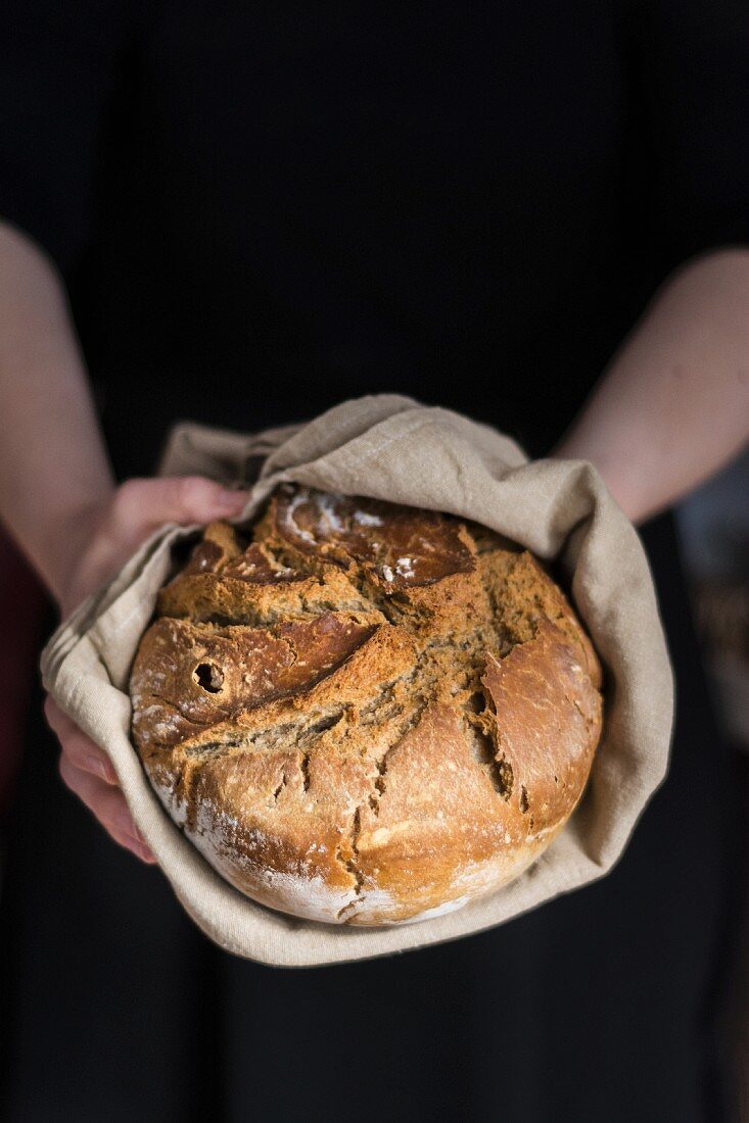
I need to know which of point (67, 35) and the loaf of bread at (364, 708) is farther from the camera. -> Point (67, 35).
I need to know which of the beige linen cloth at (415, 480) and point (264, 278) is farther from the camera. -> Point (264, 278).
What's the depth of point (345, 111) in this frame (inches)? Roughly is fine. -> Approx. 28 inches.
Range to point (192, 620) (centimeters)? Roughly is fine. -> Approx. 57 centimeters.
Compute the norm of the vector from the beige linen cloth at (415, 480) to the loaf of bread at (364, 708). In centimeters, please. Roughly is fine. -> Approx. 10 centimeters.
